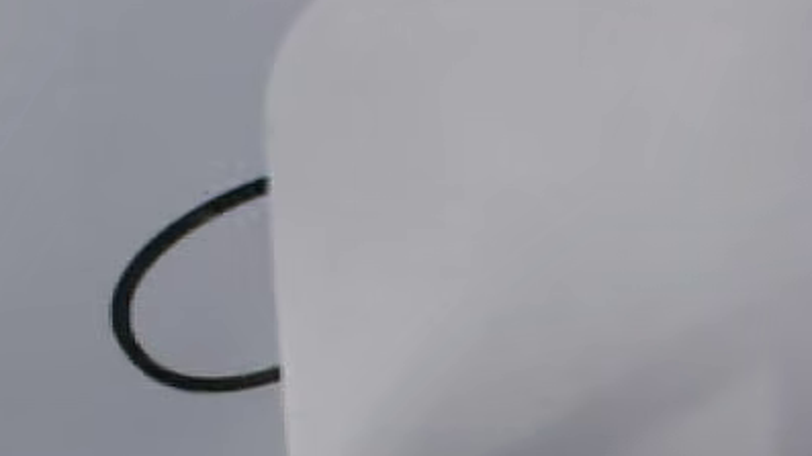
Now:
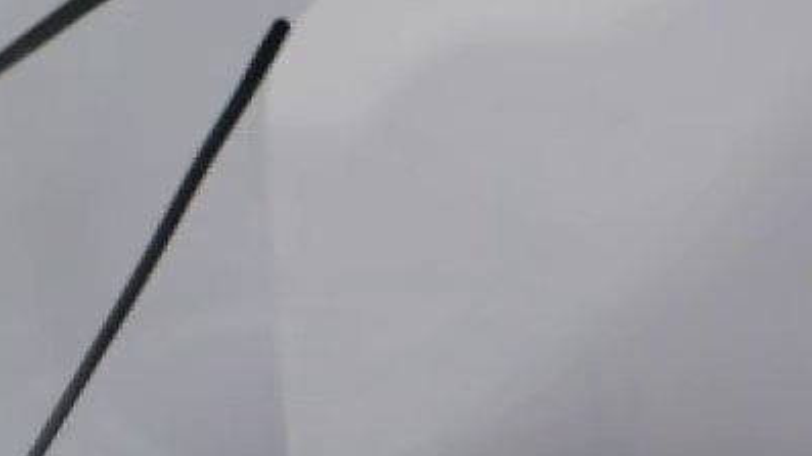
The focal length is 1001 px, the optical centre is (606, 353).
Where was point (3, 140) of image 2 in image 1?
out of view
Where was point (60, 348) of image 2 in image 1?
out of view
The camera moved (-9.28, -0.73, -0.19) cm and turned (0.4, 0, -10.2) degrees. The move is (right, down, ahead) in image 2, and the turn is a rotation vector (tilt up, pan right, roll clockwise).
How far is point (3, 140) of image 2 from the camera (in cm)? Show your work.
Match in image 1: out of view, so can't triangulate
Estimated depth ≈ 13.5 cm
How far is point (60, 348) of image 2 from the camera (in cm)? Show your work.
Match in image 1: out of view, so can't triangulate
Estimated depth ≈ 14.3 cm
